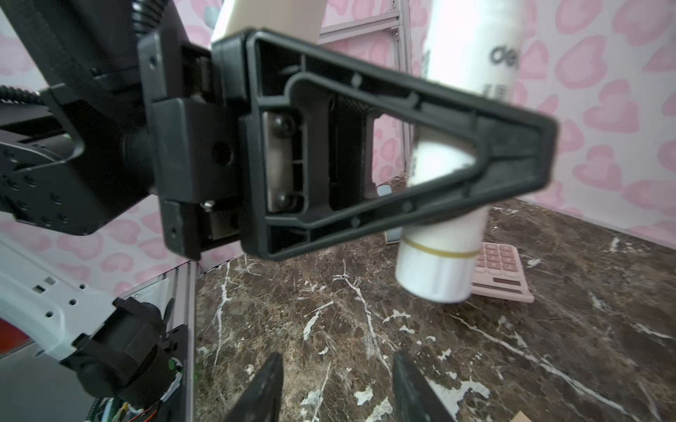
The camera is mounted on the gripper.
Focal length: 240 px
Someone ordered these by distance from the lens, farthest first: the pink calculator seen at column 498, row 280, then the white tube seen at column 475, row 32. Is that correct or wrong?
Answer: Correct
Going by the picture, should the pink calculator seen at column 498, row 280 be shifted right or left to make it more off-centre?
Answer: Right
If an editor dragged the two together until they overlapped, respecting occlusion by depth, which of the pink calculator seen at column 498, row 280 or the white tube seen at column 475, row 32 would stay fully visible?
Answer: The white tube
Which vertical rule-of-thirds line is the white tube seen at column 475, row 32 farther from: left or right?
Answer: Left
